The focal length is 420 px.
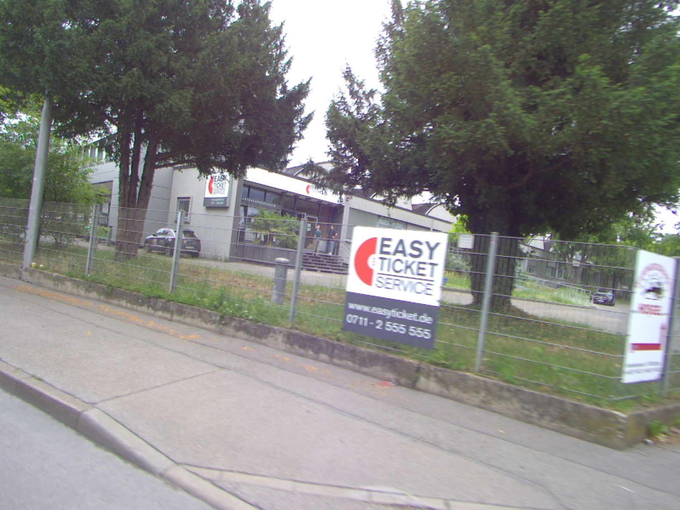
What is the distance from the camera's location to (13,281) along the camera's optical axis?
8839mm

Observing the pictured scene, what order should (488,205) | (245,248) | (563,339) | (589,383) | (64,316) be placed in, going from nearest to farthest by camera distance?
(589,383)
(64,316)
(563,339)
(488,205)
(245,248)

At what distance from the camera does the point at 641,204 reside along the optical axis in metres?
7.36

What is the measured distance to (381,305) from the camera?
5.18 m

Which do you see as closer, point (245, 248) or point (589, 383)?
point (589, 383)

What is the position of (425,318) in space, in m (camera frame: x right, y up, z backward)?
(0.99, -0.71, -4.88)

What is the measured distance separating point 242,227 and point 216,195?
2295 millimetres

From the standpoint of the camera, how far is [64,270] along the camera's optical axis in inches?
330

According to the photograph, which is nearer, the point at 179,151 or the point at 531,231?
the point at 531,231

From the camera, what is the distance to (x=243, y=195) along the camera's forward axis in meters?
27.9

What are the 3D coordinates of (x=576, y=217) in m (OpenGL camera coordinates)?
(4.37, 0.67, -8.00)

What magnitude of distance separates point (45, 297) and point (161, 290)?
241 cm

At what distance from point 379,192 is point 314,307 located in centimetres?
591

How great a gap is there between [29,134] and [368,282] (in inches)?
451

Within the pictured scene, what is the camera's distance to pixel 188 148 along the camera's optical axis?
11.4m

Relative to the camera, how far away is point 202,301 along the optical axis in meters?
6.54

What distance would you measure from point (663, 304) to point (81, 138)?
14.9 meters

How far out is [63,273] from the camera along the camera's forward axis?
8.36 meters

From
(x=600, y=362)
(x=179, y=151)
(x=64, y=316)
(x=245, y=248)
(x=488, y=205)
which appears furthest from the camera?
(x=245, y=248)

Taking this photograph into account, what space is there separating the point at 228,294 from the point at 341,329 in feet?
8.66

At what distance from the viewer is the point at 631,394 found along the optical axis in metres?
4.42

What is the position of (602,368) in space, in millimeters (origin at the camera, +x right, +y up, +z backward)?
(3202, -1339, -5235)

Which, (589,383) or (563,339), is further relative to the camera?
(563,339)
